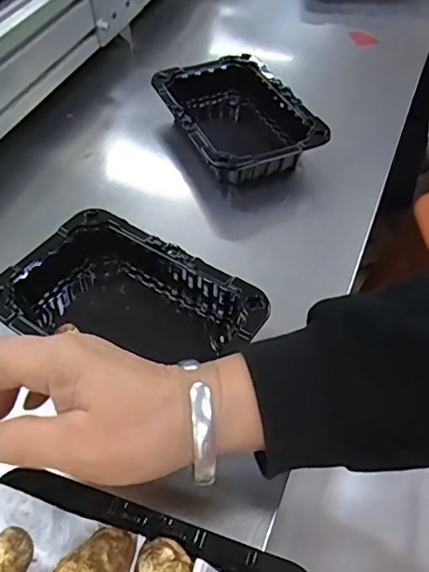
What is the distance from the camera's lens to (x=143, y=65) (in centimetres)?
69.0

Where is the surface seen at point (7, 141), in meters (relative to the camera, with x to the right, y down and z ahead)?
(-0.226, -0.158, 0.574)

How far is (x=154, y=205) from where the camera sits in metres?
0.507

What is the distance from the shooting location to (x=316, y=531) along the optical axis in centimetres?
36.2

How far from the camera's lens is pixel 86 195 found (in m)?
0.519

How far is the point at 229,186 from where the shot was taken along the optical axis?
51.1cm

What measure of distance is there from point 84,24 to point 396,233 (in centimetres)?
72.4

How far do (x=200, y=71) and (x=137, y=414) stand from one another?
46.4 centimetres

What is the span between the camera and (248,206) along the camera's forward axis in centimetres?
50.3

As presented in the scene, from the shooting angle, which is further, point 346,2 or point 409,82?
point 346,2

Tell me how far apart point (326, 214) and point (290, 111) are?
0.393 ft

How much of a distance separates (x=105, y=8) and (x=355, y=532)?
0.587 meters

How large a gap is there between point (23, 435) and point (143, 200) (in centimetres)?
31.4

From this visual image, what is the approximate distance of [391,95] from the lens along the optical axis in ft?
1.919

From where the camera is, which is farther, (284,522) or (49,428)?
(284,522)

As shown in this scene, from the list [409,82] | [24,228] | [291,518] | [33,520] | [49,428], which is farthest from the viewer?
[409,82]

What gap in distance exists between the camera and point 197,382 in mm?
256

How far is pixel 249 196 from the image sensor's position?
511 millimetres

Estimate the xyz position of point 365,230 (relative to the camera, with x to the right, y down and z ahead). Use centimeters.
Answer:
(14.2, -5.3, 49.2)

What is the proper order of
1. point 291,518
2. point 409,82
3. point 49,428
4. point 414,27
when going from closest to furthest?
point 49,428 → point 291,518 → point 409,82 → point 414,27

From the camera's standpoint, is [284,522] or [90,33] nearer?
[284,522]

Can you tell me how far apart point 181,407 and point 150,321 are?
0.583 ft

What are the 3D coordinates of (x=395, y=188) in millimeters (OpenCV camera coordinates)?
(347, -187, 1004)
